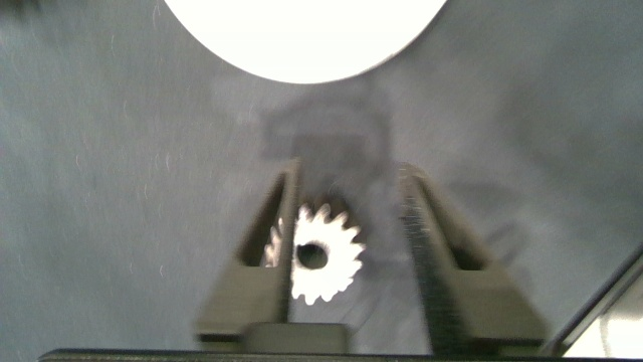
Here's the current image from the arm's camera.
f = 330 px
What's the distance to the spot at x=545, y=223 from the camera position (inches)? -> 6.6
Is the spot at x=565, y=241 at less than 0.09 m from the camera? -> no
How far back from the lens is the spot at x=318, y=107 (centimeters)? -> 15.0
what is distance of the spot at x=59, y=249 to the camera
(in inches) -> 6.1
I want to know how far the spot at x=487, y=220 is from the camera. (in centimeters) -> 16.5
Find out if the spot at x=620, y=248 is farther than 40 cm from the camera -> no
